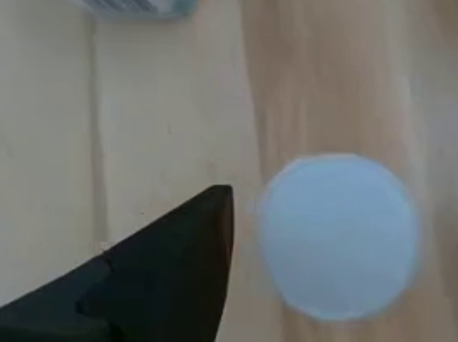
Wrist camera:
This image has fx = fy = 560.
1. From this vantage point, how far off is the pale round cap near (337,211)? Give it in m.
0.093 metres
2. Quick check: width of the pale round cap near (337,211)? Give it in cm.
2.6 centimetres
